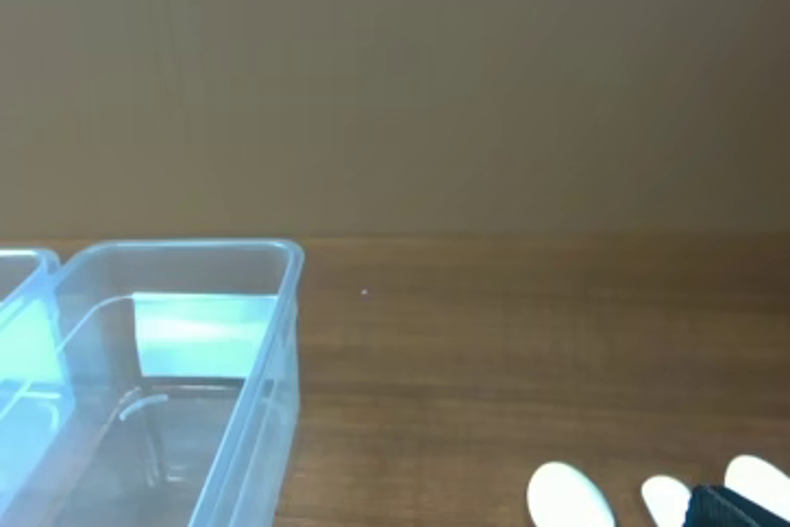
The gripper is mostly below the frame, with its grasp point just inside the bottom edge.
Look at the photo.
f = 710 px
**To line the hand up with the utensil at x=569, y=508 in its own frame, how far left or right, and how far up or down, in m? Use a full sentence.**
Aligning the claw with the utensil at x=569, y=508 in the tool frame takes 0.107 m right and 0.172 m down.

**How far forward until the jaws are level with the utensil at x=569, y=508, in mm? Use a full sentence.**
The gripper's remaining advance to be level with the utensil at x=569, y=508 is 180 mm.

